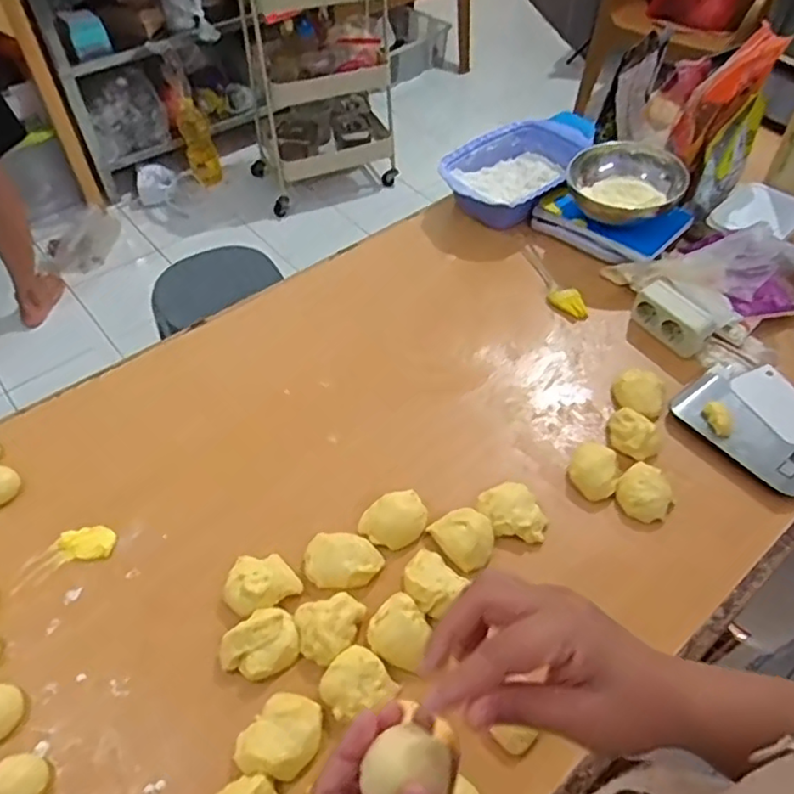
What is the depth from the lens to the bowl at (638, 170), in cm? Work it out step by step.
Opposite edges: (566, 182), (689, 182)
True size across the view ~ 19.2 cm
Size in pixels = 689 - 566 = 123 px
Focal length ~ 640 px
Distance from the camera = focal length * true size / size in pixels = 640 * 19.2 / 123 = 99.9 cm
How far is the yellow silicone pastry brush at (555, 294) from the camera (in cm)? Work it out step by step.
Opposite edges: (522, 251), (588, 316)
True size across the view ~ 13.7 cm
Size in pixels = sqrt((588 - 522)**2 + (316 - 251)**2) = 93 px
Distance from the camera = focal length * true size / size in pixels = 640 * 13.7 / 93 = 94.3 cm
